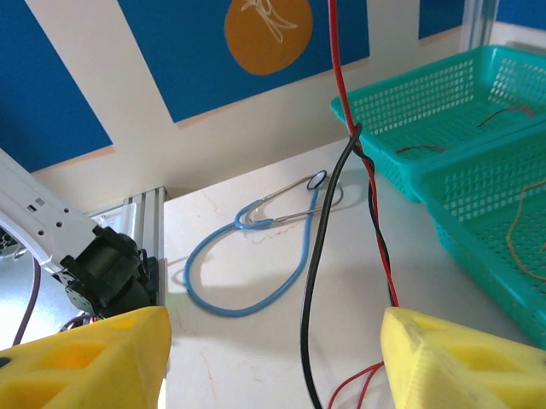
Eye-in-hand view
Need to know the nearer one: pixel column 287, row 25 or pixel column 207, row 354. pixel column 207, row 354
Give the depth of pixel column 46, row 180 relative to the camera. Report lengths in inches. 25.7
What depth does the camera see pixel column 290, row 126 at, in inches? 28.3
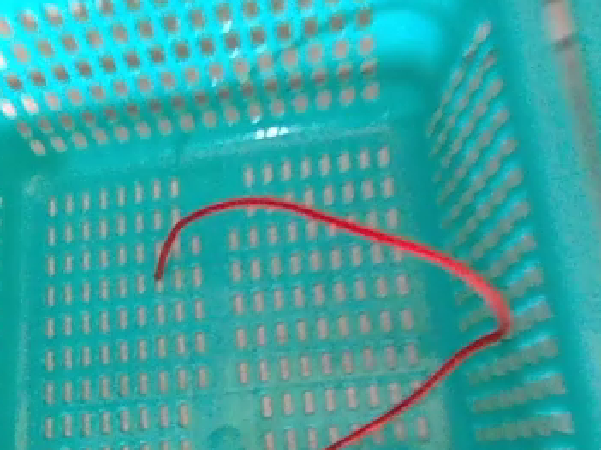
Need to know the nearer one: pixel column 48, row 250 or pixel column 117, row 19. pixel column 117, row 19
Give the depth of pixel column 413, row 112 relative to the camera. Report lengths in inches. 11.9
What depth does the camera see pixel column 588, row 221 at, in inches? 7.2
